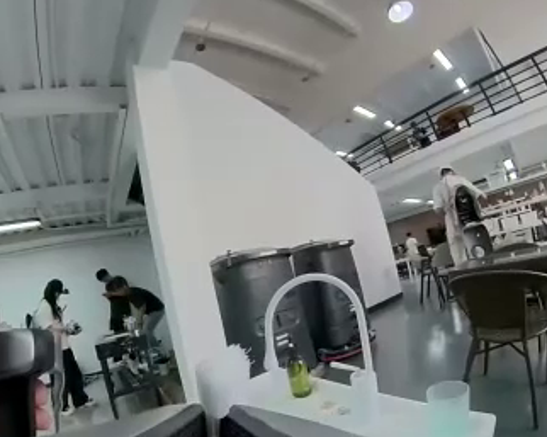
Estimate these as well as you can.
nearest to cam (the surface at <111, 352>|the surface at <82, 278>): The surface at <111, 352>.
sensor-to-surface at <415, 371> distance: 1.48 m.
the surface at <174, 373> z-depth: 2.32 m.
the surface at <111, 352>–the surface at <221, 65> distance: 5.91 m.
depth reading for the surface at <95, 99>: 1.68 m.
